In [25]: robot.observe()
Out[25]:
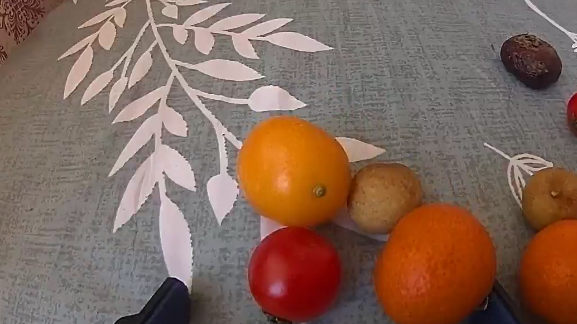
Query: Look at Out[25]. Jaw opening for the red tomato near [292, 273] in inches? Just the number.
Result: 1.1
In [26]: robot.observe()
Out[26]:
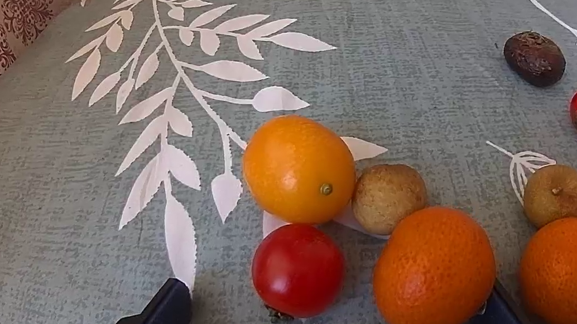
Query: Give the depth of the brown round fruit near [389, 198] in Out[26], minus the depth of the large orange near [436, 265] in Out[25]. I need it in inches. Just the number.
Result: 1.0
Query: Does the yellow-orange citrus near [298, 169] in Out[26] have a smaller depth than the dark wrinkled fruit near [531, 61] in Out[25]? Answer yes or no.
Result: yes
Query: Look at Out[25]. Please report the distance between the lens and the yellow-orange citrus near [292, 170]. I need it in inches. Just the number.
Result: 4.0
